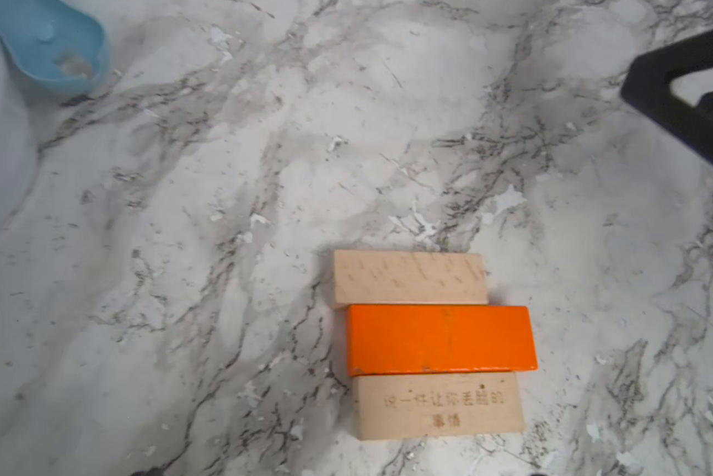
Seen from the camera, the orange block at <401, 338> lies at a depth of 6.7 in.
The actual length of the orange block at <401, 338> is close to 3.6 in.
